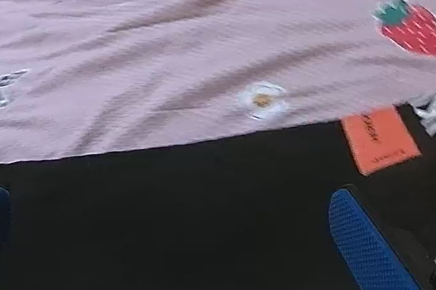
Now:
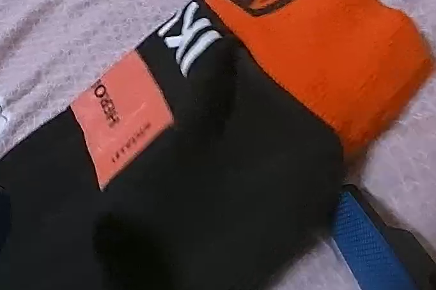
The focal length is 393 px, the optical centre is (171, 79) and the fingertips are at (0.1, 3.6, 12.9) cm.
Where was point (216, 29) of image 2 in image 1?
out of view
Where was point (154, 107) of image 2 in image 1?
[407, 143]
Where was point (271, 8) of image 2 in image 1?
out of view
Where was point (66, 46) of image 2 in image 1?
[341, 81]
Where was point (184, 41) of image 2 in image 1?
[430, 116]
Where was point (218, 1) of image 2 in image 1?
out of view
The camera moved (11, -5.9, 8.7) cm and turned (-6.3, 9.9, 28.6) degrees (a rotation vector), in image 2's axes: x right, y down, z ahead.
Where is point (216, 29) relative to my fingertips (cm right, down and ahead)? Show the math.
Match in image 1: out of view, so can't triangulate
Estimated depth ≈ 14.1 cm
Right of the camera = (x - centre x) * depth / focal length = (216 - 171) * 14.1 / 393 = 1.6 cm
Down from the camera = (y - centre y) * depth / focal length = (29 - 79) * 14.1 / 393 = -1.8 cm
From the fingertips = (right, down, depth) - fingertips = (1.6, -1.8, 14.1) - (0.1, 3.6, 12.9) = (1.5, -5.4, 1.2) cm
Between the fingers? no
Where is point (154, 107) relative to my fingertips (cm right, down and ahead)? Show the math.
Match in image 1: (407, 143)
Lens distortion: too large to triangulate
Estimated depth ≈ 14.5 cm
Right of the camera = (x - centre x) * depth / focal length = (154 - 171) * 14.5 / 393 = -0.6 cm
Down from the camera = (y - centre y) * depth / focal length = (107 - 79) * 14.5 / 393 = 1.0 cm
From the fingertips = (right, down, depth) - fingertips = (-0.6, 1.0, 14.5) - (0.1, 3.6, 12.9) = (-0.7, -2.6, 1.6) cm
Between the fingers? no
